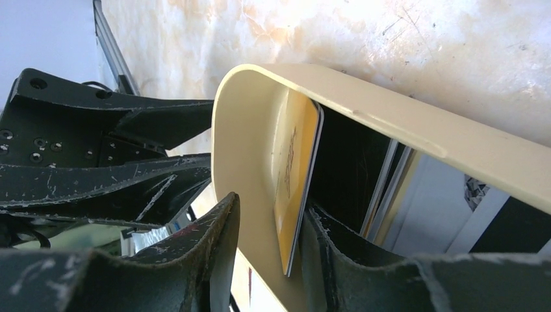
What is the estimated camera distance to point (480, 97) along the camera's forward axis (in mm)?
89

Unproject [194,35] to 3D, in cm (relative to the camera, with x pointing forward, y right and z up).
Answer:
(23.9, -6.9, 10.5)

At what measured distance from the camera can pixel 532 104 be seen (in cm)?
7.9

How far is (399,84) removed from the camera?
108 millimetres

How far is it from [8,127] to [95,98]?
0.151 feet

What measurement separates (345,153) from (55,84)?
0.176 metres

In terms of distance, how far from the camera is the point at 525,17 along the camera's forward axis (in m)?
0.077

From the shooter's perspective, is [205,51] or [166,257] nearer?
[166,257]

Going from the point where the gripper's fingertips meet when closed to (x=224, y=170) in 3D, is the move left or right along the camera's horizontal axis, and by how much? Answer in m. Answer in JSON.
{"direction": "left", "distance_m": 0.024}

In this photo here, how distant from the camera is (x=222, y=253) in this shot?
94 millimetres

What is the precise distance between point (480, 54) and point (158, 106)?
166 millimetres

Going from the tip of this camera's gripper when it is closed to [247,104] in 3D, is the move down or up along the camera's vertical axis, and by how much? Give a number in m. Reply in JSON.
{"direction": "up", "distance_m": 0.047}

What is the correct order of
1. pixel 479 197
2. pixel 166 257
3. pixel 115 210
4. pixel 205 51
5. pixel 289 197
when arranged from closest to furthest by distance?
1. pixel 166 257
2. pixel 479 197
3. pixel 289 197
4. pixel 115 210
5. pixel 205 51

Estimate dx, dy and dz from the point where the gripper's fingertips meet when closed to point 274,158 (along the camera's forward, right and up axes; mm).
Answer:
(17, 3, 20)

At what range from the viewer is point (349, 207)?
136 millimetres

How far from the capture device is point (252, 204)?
166 millimetres

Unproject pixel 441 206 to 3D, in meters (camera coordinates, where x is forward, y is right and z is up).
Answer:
(0.098, 0.059, -0.017)

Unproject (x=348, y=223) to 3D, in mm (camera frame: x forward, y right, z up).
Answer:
(138, 36, -32)

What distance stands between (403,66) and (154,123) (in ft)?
0.506

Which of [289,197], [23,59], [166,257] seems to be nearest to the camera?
[166,257]

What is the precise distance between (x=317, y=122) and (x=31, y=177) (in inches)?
5.90

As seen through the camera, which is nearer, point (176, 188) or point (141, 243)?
point (176, 188)

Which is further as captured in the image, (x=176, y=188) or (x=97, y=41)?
(x=97, y=41)

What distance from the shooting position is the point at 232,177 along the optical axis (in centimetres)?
15.9

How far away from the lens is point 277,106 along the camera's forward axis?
15.6cm

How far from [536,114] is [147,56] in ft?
1.281

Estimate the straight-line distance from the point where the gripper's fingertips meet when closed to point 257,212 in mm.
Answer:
23
